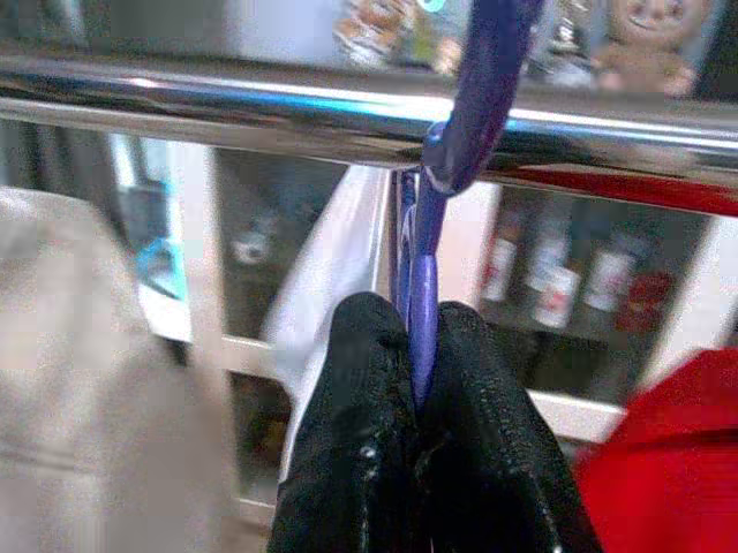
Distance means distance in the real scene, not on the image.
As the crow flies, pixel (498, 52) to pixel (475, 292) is 58.2 centimetres.
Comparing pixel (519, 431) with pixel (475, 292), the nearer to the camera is pixel (519, 431).
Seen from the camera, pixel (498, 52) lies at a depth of 5.9 centimetres.
